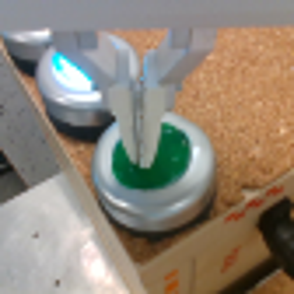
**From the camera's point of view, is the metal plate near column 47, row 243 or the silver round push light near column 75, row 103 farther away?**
The metal plate

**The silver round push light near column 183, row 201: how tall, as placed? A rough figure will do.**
0.04 meters

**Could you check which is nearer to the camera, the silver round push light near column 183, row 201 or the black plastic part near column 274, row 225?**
The silver round push light

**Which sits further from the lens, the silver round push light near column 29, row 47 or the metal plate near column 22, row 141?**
The metal plate

